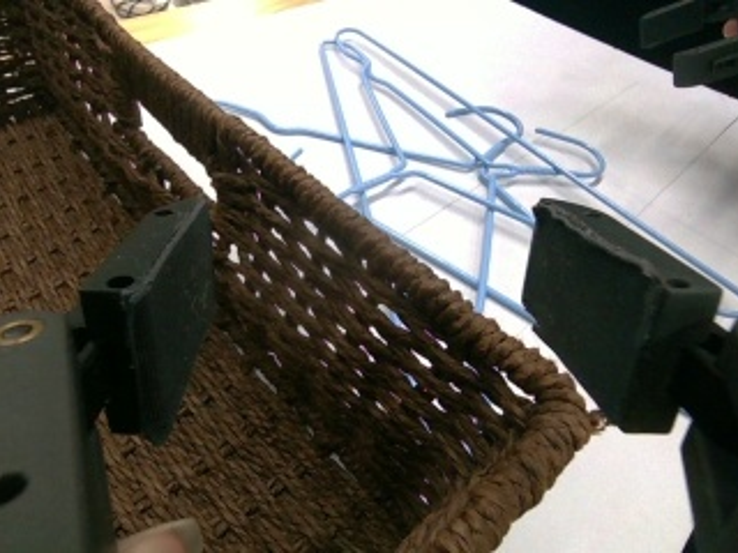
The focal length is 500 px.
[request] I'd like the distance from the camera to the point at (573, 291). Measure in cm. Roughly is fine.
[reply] I'd say 10 cm.
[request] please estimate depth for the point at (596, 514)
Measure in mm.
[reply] That's 220 mm.
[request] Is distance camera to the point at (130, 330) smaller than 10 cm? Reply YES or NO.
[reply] YES
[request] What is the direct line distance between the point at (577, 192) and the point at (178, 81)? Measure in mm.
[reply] Somewhere around 296 mm.
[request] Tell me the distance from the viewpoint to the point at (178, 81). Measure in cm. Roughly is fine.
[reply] Depth: 19 cm.
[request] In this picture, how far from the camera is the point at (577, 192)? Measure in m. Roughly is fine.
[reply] It's roughly 0.38 m from the lens.
